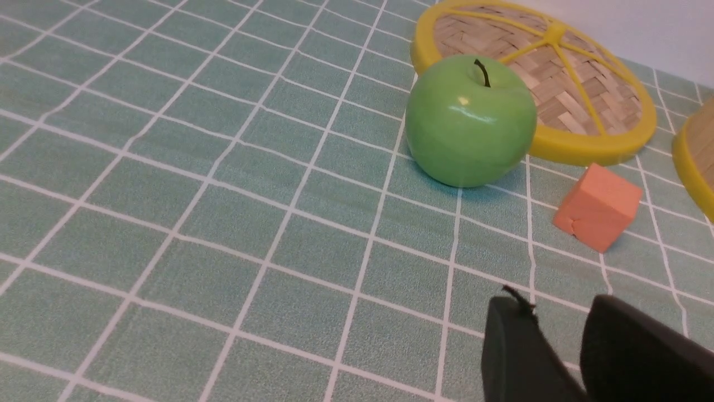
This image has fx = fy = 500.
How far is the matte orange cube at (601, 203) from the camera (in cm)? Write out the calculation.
Real span ~ 4.7 cm
Edges: (579, 240), (618, 176)
Apparent span = sqrt((618 - 579)**2 + (240 - 176)**2) = 75 px
Distance = focal length * real span / apparent span = 500 * 4.7 / 75 = 31.3 cm
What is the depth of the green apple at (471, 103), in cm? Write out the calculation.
Real span ~ 7.9 cm
Edges: (471, 55), (471, 186)
Apparent span = 186 - 55 = 131 px
Distance = focal length * real span / apparent span = 500 * 7.9 / 131 = 30.2 cm
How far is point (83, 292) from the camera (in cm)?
22.0
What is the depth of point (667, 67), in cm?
54.0
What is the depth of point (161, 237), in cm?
24.8
